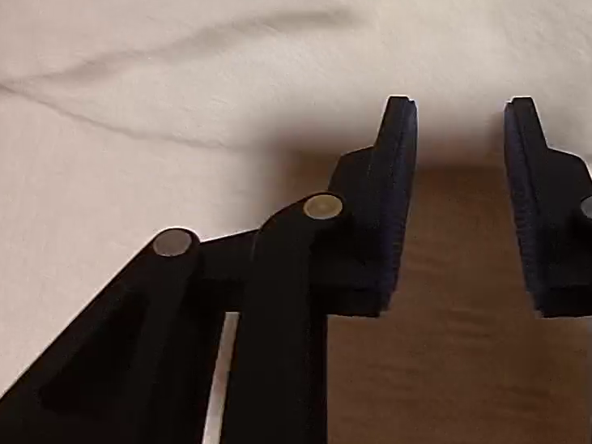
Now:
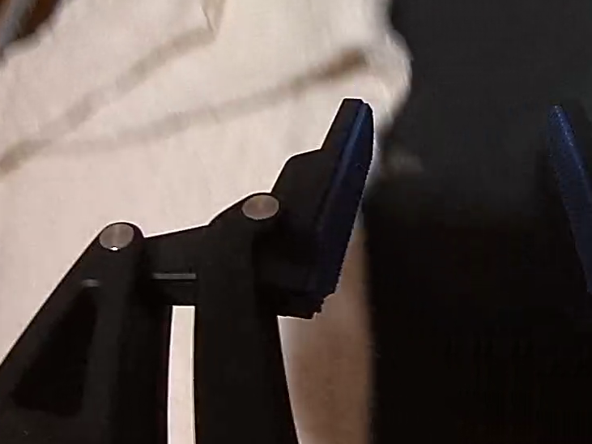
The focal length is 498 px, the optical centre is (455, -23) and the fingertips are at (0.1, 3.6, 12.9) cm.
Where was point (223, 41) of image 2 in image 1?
[375, 39]
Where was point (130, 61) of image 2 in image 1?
[200, 26]
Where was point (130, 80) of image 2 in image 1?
[193, 54]
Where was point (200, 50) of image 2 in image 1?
[327, 41]
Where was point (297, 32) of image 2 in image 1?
[525, 70]
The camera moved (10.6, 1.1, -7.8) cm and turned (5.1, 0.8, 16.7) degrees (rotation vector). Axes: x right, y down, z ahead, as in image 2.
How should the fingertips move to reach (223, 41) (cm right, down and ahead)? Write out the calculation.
Same point in image 1: (375, 39)
Lens distortion: too large to triangulate
Estimated depth ≈ 24.5 cm
Right of the camera ≈ -12.5 cm
Down from the camera ≈ 3.5 cm
Offset = (right, down, depth) - fingertips = (-12.5, 3.5, 24.5) - (0.1, 3.6, 12.9) = (-12.6, -0.1, 11.6) cm
Would closing now pinch that exact spot? no
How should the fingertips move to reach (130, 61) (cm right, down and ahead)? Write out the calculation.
Same point in image 1: (200, 26)
Lens distortion: too large to triangulate
Estimated depth ≈ 26.2 cm
Right of the camera ≈ -20.5 cm
Down from the camera ≈ 5.3 cm
Offset = (right, down, depth) - fingertips = (-20.5, 5.3, 26.2) - (0.1, 3.6, 12.9) = (-20.6, 1.7, 13.3) cm
Would closing now pinch that exact spot? no
